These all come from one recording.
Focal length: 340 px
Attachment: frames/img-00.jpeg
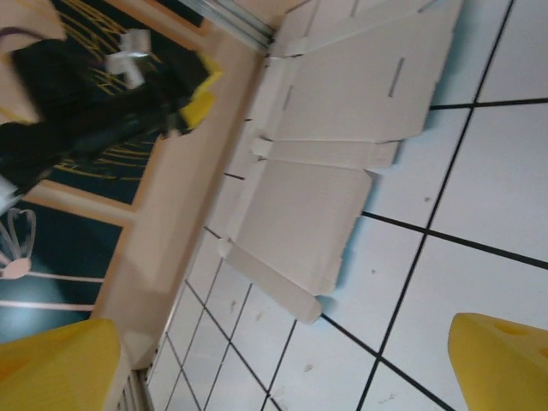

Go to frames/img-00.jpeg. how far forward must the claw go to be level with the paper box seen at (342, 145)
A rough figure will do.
282 millimetres
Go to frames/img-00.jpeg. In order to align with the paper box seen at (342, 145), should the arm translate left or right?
right
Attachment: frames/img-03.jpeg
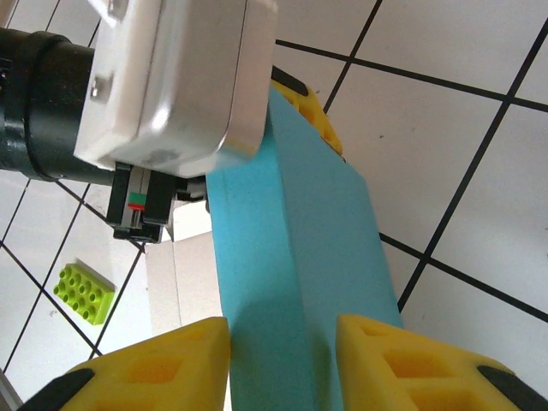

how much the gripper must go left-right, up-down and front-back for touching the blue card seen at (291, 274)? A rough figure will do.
2 millimetres right / 20 millimetres up / 0 millimetres forward
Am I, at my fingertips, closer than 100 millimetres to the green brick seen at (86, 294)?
no
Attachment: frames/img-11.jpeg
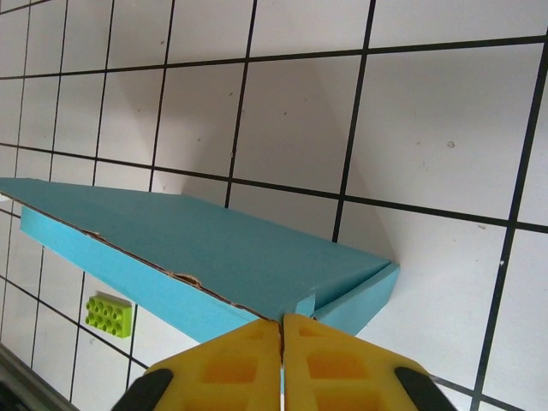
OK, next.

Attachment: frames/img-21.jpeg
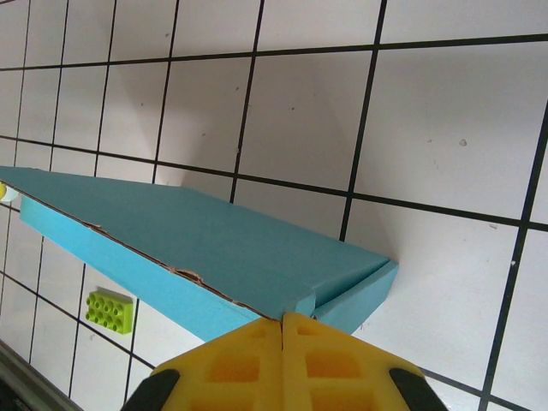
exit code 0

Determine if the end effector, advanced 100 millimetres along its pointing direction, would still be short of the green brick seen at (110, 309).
yes
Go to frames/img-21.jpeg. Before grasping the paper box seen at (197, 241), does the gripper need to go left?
yes
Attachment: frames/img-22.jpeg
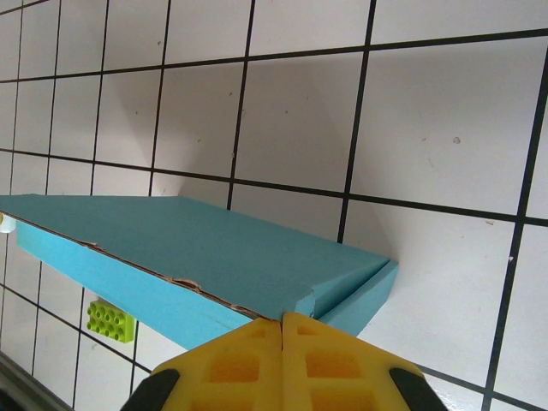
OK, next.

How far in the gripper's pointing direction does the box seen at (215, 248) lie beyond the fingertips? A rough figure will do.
64 millimetres
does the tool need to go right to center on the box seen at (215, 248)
no
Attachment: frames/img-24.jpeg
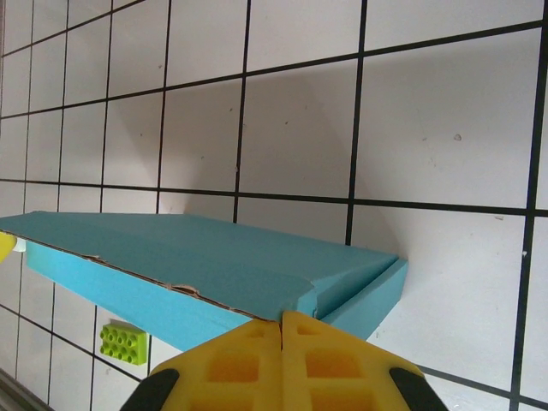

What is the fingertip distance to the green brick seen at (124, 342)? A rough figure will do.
315 millimetres
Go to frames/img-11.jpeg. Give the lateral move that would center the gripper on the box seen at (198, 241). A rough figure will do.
36 millimetres left
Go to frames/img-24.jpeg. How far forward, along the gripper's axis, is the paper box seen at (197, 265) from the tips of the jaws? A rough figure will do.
37 millimetres
